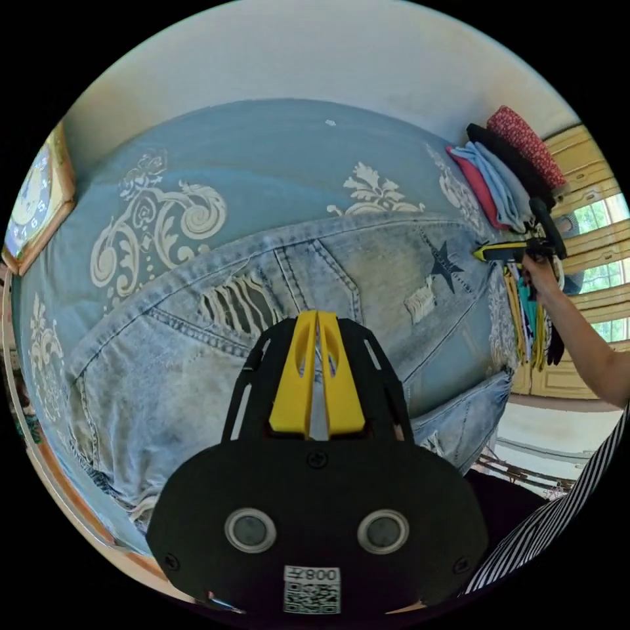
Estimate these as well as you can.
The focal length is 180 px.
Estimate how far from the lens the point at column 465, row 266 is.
34.9 cm
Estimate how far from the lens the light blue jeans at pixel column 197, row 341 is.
18.2 cm
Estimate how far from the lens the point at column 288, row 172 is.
24.0 cm
